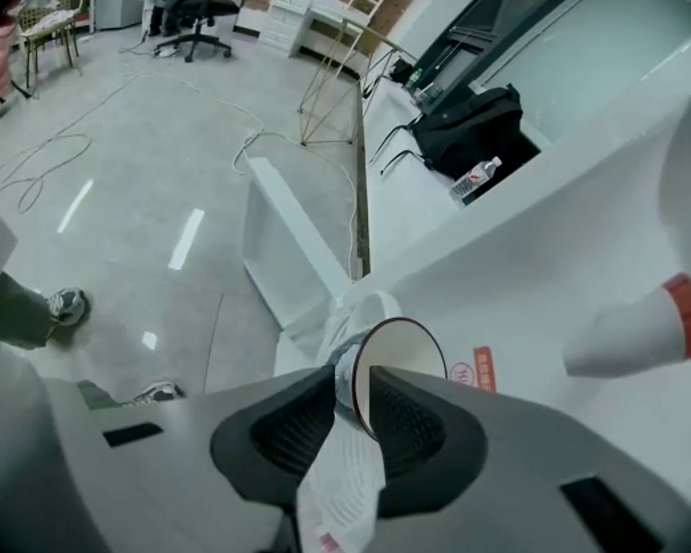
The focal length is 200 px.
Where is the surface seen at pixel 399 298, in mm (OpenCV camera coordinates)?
(48, 20, 176)

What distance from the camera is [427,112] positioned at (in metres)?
1.101

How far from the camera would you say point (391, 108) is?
0.950 m

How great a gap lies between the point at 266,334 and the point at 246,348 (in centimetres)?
7.2

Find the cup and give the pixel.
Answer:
(397, 354)

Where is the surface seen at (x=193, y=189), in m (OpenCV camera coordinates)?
(-0.569, -0.318, 0.602)

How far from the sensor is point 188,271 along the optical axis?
517 millimetres

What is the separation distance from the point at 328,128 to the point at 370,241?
3.256 feet

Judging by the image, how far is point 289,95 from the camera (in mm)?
1157

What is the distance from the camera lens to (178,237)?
530 millimetres

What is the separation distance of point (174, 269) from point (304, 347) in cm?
45.6

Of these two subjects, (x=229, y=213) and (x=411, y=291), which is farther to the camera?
(x=229, y=213)

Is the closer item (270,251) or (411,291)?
(411,291)

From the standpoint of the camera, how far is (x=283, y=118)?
101.3 cm

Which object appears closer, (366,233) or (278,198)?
(278,198)

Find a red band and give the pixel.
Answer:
(690, 317)

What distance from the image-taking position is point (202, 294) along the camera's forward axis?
1.705 ft

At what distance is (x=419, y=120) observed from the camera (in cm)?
82.4

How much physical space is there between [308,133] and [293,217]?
43.64 inches
